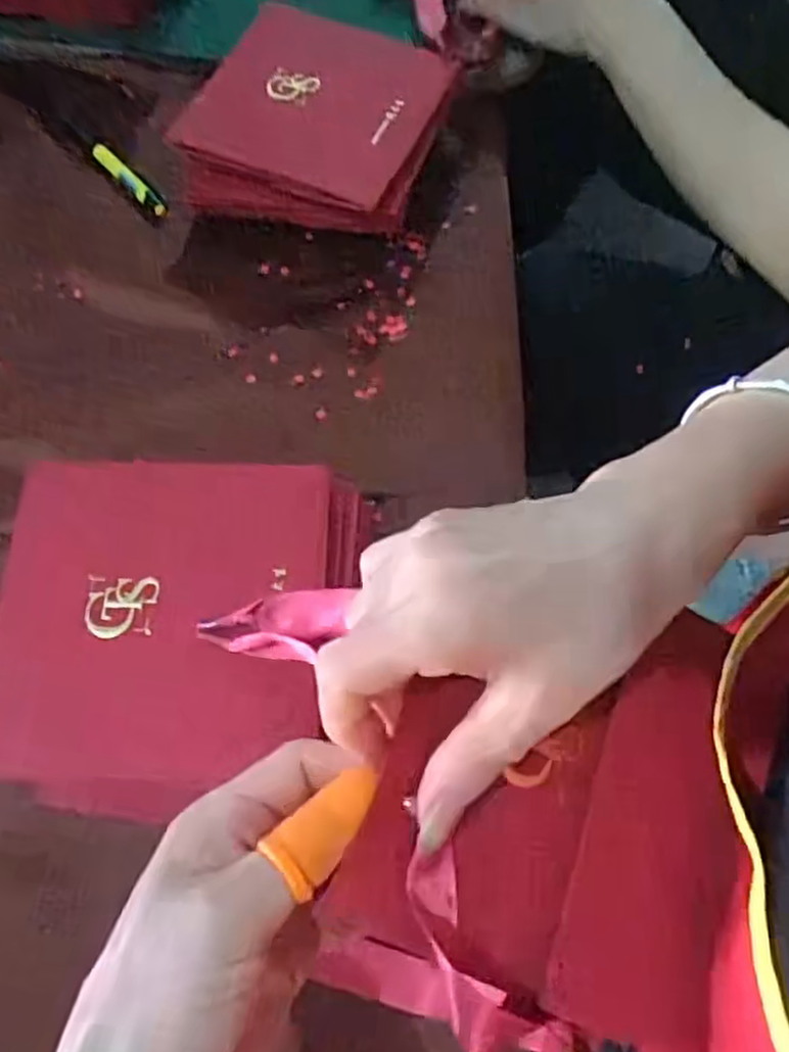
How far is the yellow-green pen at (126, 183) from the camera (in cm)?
49.4
